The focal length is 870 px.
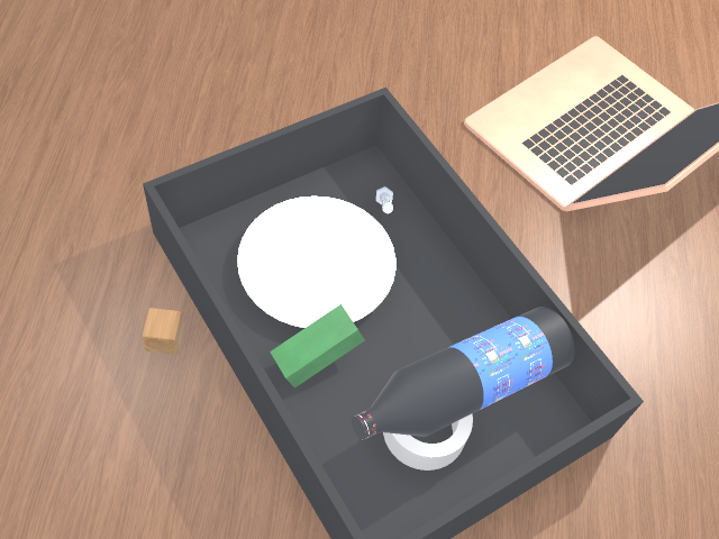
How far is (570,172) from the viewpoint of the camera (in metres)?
1.412

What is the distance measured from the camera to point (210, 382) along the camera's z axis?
1176mm

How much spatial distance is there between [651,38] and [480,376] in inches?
34.85

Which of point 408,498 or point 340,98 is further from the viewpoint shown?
point 340,98

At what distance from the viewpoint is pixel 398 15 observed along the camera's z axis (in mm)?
1598

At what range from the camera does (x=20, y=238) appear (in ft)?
4.181

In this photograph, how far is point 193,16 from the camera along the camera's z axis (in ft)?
5.097

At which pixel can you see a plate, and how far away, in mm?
(316, 261), 1286 mm

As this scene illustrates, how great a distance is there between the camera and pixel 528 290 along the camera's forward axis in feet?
3.900

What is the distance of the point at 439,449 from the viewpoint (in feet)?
3.597

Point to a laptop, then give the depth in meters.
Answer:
(597, 129), 1.466 meters

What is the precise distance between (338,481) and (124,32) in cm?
88.6

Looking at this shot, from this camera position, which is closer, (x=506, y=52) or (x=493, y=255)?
(x=493, y=255)

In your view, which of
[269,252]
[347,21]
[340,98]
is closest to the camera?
[269,252]

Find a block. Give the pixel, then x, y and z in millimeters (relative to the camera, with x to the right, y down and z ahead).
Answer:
(163, 330), at (-263, 82, 1162)

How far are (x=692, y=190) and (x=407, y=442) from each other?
685 mm

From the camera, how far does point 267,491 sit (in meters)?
1.102

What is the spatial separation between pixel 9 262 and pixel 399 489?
0.643 metres

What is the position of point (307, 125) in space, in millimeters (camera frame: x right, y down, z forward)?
(-77, -213, 1279)

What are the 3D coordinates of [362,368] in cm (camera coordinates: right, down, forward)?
(0.4, 13.8, 120.2)
